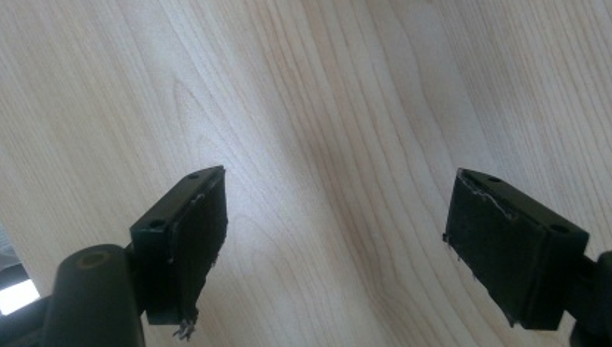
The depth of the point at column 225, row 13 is 16 centimeters.
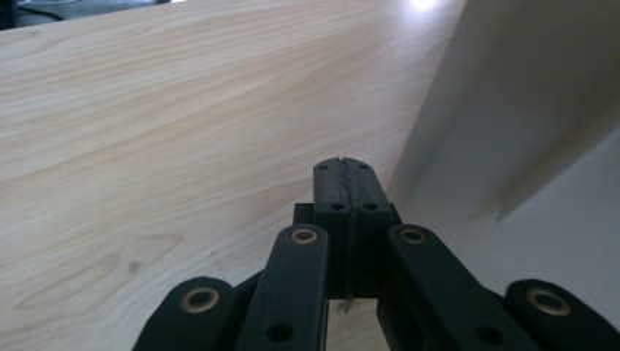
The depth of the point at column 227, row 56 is 22 centimeters.
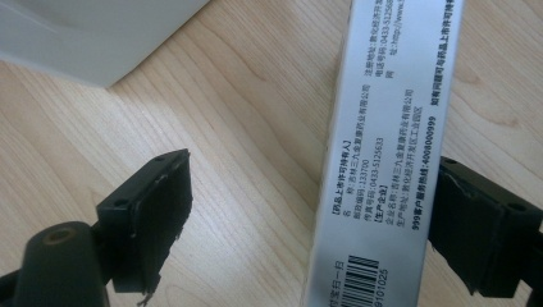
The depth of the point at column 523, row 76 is 17 centimeters.
